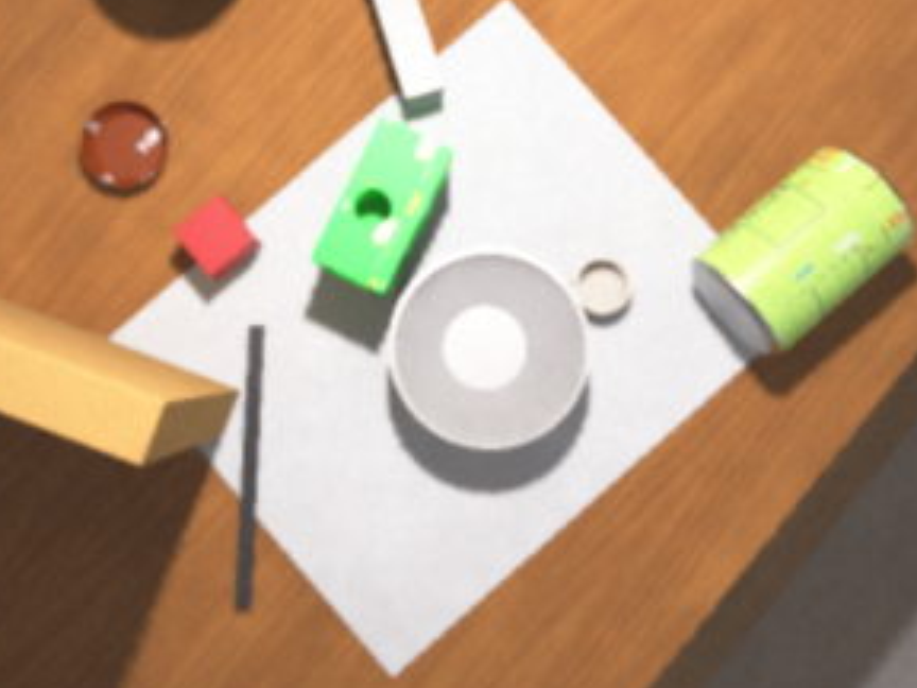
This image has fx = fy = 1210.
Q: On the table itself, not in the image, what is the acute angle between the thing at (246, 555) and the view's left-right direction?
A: 88 degrees
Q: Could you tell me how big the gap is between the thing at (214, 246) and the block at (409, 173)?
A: 37 mm
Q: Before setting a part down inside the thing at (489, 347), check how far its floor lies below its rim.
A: 47 mm
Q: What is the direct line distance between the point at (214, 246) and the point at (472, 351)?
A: 168 mm
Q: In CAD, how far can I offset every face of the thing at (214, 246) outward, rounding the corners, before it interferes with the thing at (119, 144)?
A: 38 mm
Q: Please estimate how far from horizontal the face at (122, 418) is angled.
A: 0 degrees
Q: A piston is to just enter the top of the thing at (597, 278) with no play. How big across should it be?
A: 30 mm
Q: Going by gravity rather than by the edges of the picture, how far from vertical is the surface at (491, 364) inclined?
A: 90 degrees
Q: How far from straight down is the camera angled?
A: 2 degrees
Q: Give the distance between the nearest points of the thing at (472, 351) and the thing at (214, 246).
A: 94 mm
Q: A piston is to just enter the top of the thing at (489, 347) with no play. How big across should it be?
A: 111 mm
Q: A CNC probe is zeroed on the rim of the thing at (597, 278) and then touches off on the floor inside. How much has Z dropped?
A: 14 mm
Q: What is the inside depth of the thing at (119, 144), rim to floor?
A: 14 mm
